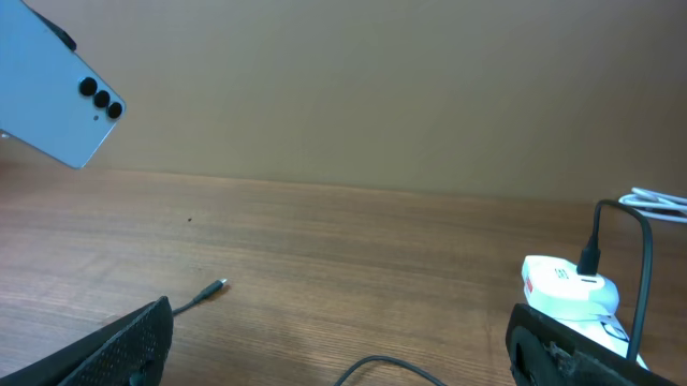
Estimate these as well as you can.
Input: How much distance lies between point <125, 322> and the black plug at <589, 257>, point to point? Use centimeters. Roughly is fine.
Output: The distance is about 37 cm.
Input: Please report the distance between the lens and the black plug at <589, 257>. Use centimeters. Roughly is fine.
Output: Its depth is about 31 cm.
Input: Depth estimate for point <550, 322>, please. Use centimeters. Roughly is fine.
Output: Maybe 8 cm.
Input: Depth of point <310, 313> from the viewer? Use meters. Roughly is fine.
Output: 0.36 m from the camera.
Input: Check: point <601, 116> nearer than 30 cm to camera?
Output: no
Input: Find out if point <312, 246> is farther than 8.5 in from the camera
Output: yes
